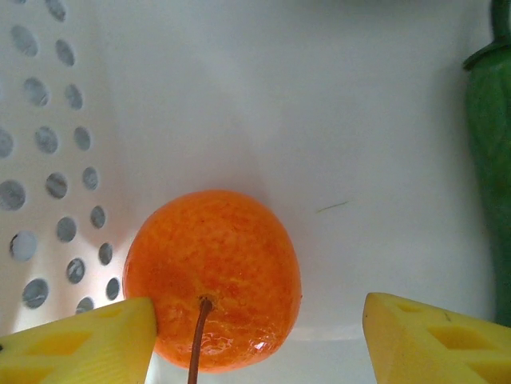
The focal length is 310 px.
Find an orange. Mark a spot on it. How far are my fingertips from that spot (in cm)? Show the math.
Where the fingertips would meet: pixel (260, 310), depth ≈ 9.3 cm
Orange: pixel (211, 272), depth ≈ 9.4 cm
Forward = object depth - fingertip depth = 9.4 - 9.3 = 0.1 cm
Right of the fingertips ≈ -1.5 cm
Down from the fingertips ≈ -1.1 cm
Total distance = √(forward² + right² + down²) = √(0.1² + (-1.5)² + (-1.1)²) = 1.9 cm
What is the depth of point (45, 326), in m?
0.073
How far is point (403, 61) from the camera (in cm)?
10.9
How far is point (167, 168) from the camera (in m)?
0.133
